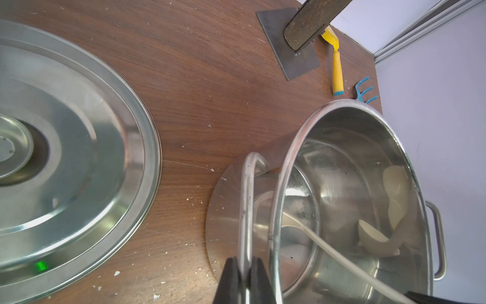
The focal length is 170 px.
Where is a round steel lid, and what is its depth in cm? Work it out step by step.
Pixel: (76, 198)
Edge pixels: (80, 48), (80, 276)
Apparent span = 276 - 48 = 228 px
True span: about 24.6 cm
Distance = focal length * true span / apparent span = 170 * 24.6 / 228 = 18.3 cm
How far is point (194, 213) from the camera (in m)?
0.250
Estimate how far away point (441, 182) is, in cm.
54.6
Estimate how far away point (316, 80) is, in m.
0.460
